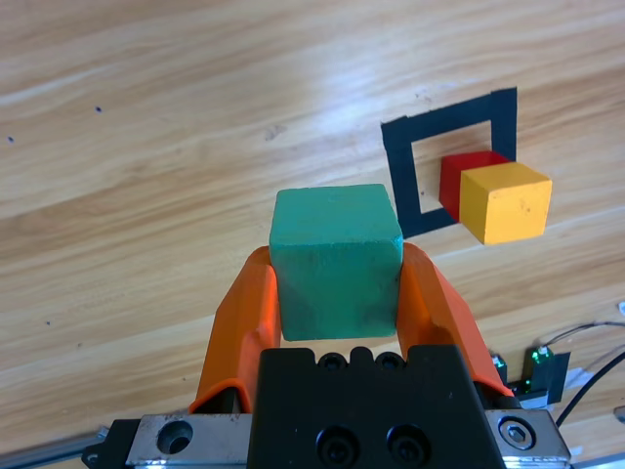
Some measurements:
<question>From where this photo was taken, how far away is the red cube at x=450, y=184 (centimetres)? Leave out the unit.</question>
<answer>28.9</answer>
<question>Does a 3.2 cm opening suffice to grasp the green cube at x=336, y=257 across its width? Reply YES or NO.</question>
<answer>NO.</answer>
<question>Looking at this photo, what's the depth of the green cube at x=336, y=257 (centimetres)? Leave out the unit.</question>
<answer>12.5</answer>
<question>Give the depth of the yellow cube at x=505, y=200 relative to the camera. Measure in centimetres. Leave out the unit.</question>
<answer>23.4</answer>
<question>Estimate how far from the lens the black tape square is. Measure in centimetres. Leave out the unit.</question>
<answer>30.2</answer>
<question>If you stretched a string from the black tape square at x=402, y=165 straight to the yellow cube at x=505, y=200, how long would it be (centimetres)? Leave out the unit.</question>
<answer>8.9</answer>
